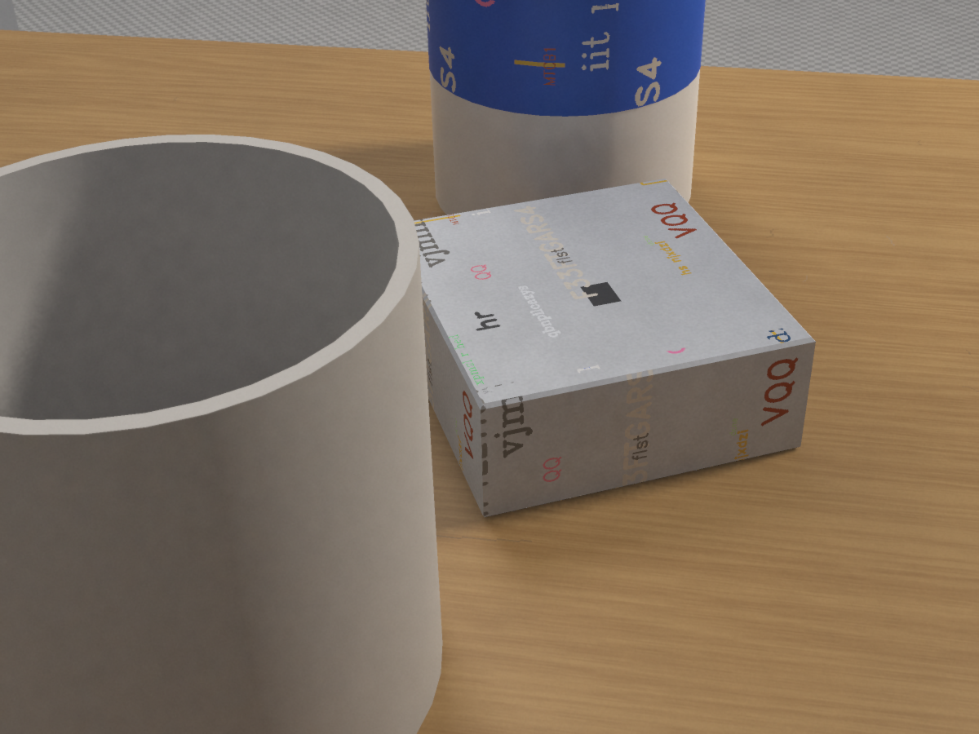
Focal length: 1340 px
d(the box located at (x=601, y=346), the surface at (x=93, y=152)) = 10.8 centimetres.
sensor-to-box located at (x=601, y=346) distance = 27.8 centimetres.
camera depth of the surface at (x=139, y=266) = 24.4 centimetres.
